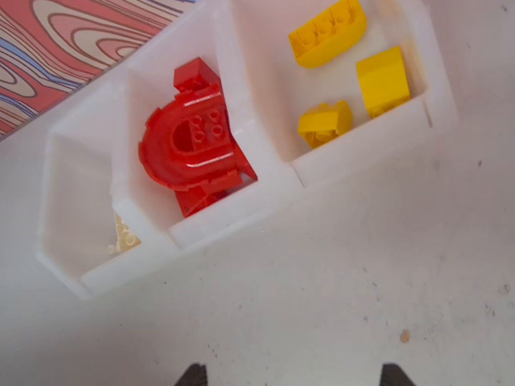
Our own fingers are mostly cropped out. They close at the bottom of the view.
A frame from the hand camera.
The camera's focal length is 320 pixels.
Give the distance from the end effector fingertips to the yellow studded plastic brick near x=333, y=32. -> About 25.6 cm.
